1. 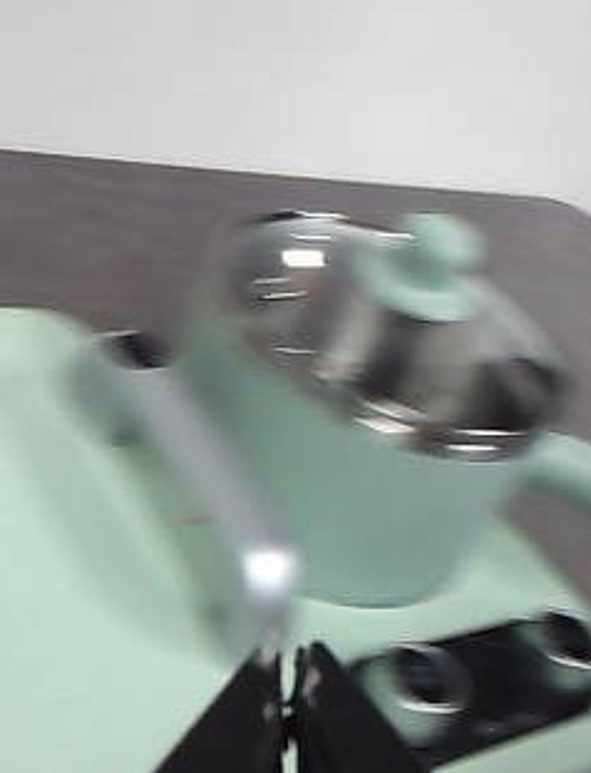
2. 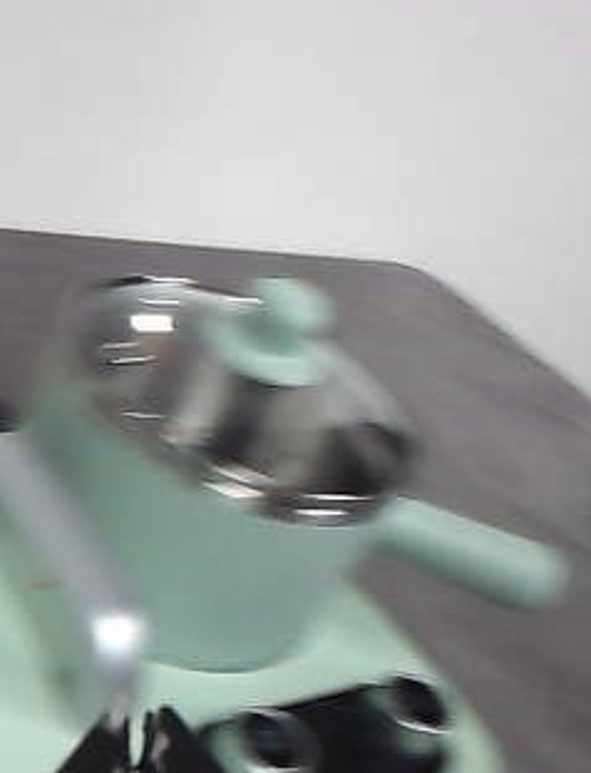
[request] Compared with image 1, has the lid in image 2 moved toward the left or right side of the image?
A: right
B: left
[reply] B
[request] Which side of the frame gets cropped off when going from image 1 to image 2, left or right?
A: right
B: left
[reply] B
